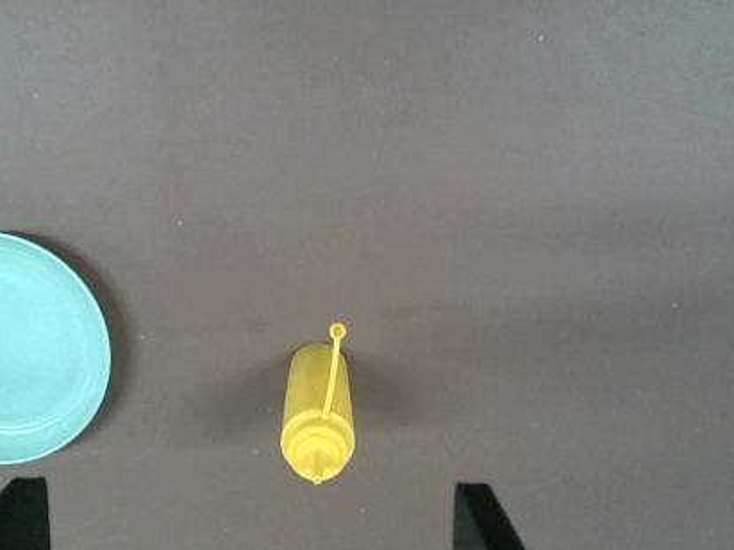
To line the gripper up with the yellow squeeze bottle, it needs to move 2.2 centimeters right.
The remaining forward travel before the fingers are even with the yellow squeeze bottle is 26.3 centimeters.
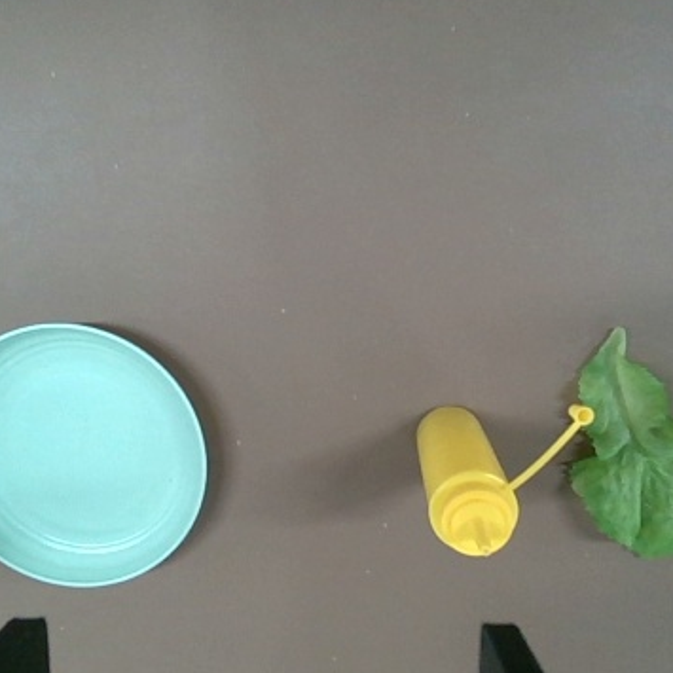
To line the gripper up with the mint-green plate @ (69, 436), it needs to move 16.9 centimeters left.
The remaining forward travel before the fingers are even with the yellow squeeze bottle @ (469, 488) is 22.0 centimeters.
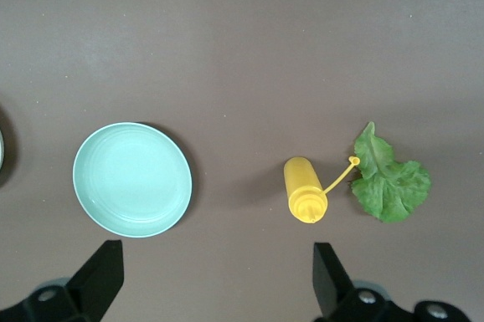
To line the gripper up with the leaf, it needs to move 25.6 centimeters right.
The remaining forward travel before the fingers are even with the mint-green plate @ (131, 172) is 37.8 centimeters.
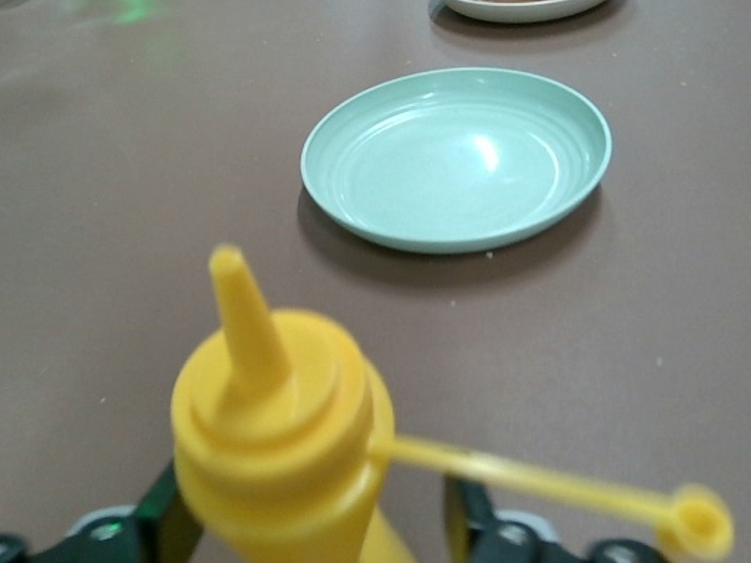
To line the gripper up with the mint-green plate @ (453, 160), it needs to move 7.2 centimeters right.
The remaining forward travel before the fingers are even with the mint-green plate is 23.8 centimeters.
